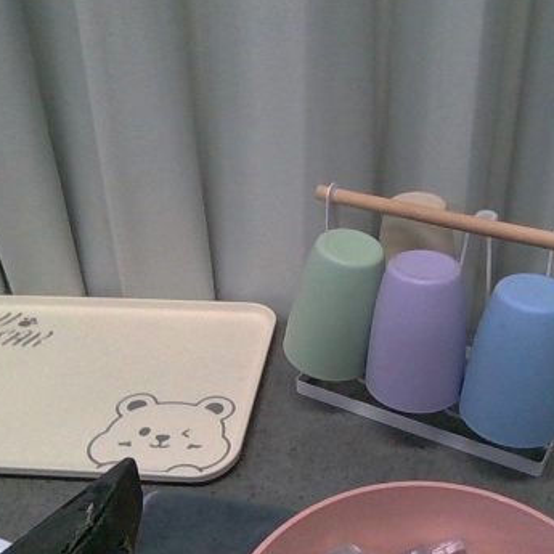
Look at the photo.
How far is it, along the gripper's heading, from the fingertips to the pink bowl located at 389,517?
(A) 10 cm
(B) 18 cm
B
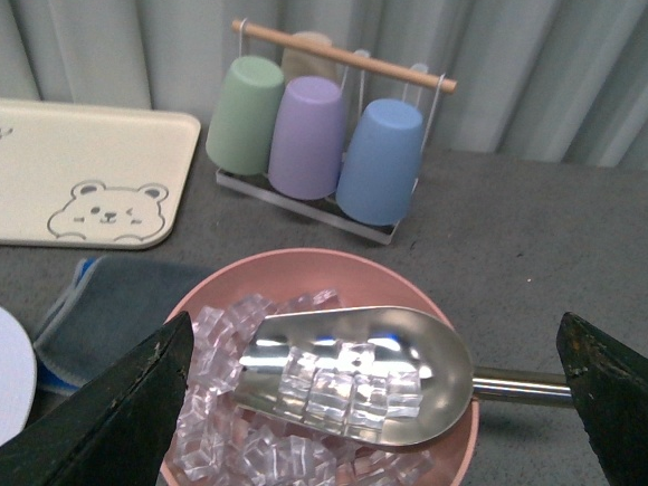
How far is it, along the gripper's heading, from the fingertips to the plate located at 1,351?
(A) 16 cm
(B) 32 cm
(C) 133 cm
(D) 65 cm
A
